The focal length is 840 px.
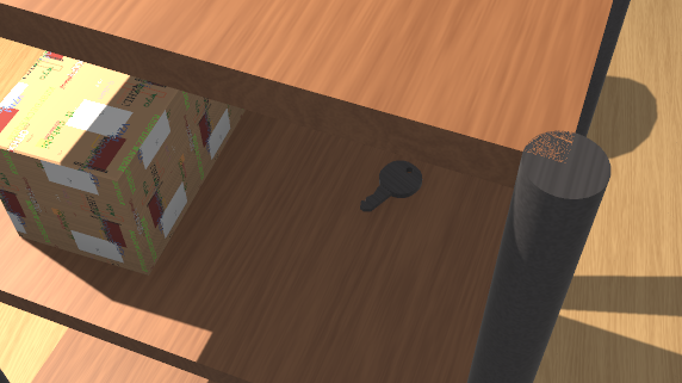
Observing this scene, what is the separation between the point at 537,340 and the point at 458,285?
0.531 ft

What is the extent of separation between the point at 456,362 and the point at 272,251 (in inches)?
4.22

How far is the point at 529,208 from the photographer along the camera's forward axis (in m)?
0.205

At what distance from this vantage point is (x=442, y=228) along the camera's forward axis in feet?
1.426

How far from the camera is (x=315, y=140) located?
47.3 cm

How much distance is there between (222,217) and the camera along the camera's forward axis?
17.33 inches

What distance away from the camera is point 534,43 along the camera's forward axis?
229 mm

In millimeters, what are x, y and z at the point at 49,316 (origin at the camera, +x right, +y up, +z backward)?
(-142, -61, -418)

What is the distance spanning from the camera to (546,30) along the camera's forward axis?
9.16 inches

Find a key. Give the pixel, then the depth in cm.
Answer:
[394, 184], 44.8 cm

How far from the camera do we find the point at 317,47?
0.229 m

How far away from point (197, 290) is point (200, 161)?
7.0cm

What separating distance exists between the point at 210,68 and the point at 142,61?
0.074ft

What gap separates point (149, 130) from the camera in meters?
0.377

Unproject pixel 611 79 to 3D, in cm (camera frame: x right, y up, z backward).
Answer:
(35.5, 14.7, -108.5)
